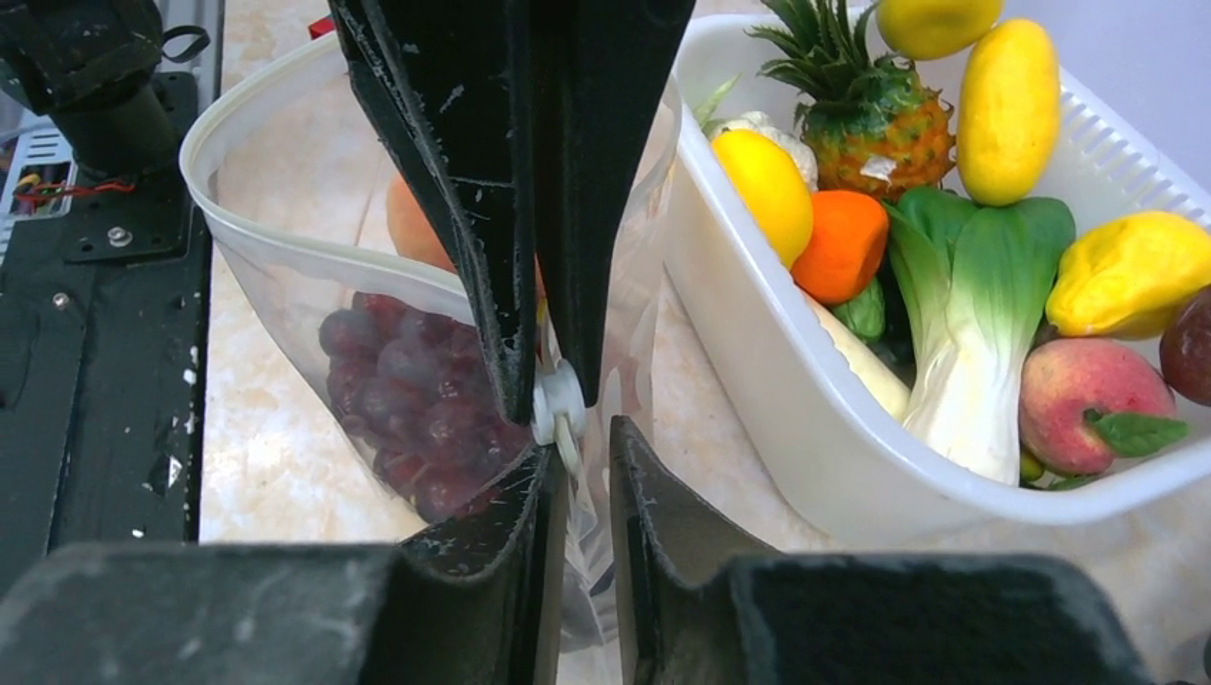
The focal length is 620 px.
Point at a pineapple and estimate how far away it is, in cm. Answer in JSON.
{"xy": [871, 124], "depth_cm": 40.1}
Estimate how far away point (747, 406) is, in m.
0.372
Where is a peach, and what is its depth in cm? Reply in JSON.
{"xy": [1087, 374], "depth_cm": 30.8}
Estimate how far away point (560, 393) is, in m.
0.118
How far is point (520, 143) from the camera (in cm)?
7.9
